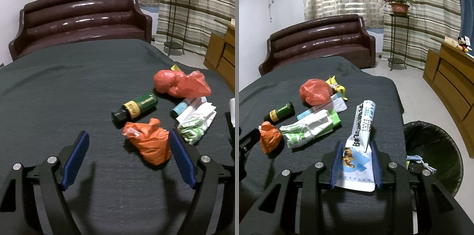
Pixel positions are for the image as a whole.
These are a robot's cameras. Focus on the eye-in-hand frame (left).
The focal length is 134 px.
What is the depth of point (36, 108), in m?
0.188
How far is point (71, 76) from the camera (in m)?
0.259
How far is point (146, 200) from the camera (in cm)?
10.0
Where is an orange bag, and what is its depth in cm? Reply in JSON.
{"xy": [149, 144], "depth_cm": 12.4}
